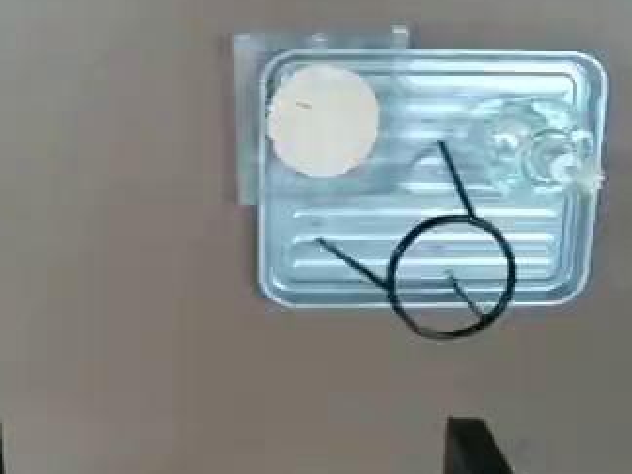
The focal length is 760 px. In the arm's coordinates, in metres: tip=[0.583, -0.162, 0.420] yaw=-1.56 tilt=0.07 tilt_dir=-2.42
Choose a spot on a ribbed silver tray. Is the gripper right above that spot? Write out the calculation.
Ribbed silver tray: at (428, 90)
Spot straight below the gripper: (240, 150)
Gap right in the image: about 0.141 m
Gap up in the image: about 0.042 m
Image right, in the arm's axes = (cos(yaw), sin(yaw)) = (cos(-1.56), sin(-1.56)) = (0.011, -1.000)
Image up, in the arm's axes = (-sin(yaw), cos(yaw)) = (1.000, 0.011)
Move = gap right * image right + gap up * image up = 0.141 * (0.011, -1.000) + 0.042 * (1.000, 0.011) = (0.044, -0.141) m
Target = tip + move = (0.583, -0.162) + (0.044, -0.141) = (0.627, -0.303) m
Distance to move = sqrt(0.044^2 + (-0.141)^2) = 0.148 m
Lined up (within 0.02 m)? 0.148 >= 0.02, so no
